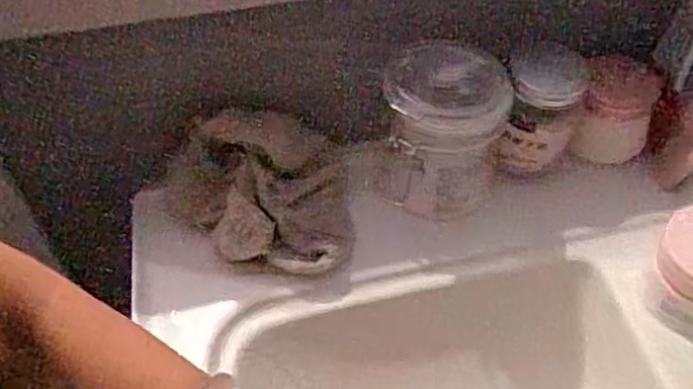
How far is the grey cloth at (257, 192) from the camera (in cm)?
51.9
